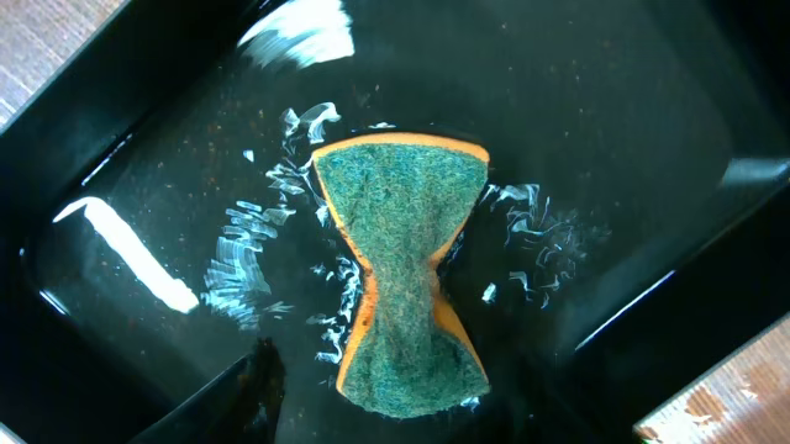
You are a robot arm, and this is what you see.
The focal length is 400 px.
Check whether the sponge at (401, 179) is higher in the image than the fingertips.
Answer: Yes.
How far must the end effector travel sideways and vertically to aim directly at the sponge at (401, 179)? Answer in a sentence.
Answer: Correction is 3 mm to the right and 32 mm up.
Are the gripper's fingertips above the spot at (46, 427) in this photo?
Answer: Yes.
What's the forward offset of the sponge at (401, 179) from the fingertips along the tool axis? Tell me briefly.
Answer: About 42 mm along the axis.
